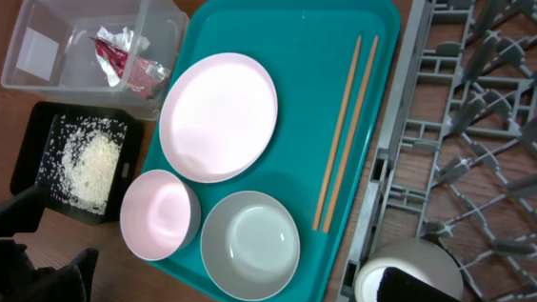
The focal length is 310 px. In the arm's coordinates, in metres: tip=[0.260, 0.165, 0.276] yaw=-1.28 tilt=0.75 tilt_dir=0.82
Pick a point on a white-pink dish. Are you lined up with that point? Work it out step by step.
White-pink dish: at (218, 114)
Where the gripper would land if lowered straight down: (335, 247)
Offset right in the picture ≈ -0.151 m
Offset up in the picture ≈ 0.180 m
Picture right, in the arm's axes = (cos(yaw), sin(yaw)) = (cos(-1.28), sin(-1.28)) = (0.287, -0.958)
Picture up, in the arm's axes = (-sin(yaw), cos(yaw)) = (0.958, 0.287)
Move = offset right * picture right + offset up * picture up = -0.151 * (0.287, -0.958) + 0.180 * (0.958, 0.287) = (0.129, 0.196) m
New position = tip + move = (0.260, 0.165) + (0.129, 0.196) = (0.389, 0.361) m
Distance to move = sqrt(0.129^2 + 0.196^2) = 0.235 m
Lined up (within 0.02 m)? 0.235 >= 0.02, so no
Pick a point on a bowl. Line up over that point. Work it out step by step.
Bowl: at (249, 239)
Where the gripper would land if lowered straight down: (335, 247)
Offset right in the picture ≈ -0.105 m
Offset up in the picture ≈ 0.006 m
Picture right, in the arm's axes = (cos(yaw), sin(yaw)) = (cos(-1.28), sin(-1.28)) = (0.287, -0.958)
Picture up, in the arm's axes = (-sin(yaw), cos(yaw)) = (0.958, 0.287)
Move = offset right * picture right + offset up * picture up = -0.105 * (0.287, -0.958) + 0.006 * (0.958, 0.287) = (-0.024, 0.102) m
New position = tip + move = (0.260, 0.165) + (-0.024, 0.102) = (0.236, 0.267) m
Distance to move = sqrt((-0.024)^2 + 0.102^2) = 0.105 m
Lined up already (within 0.02 m)? 0.105 >= 0.02, so no
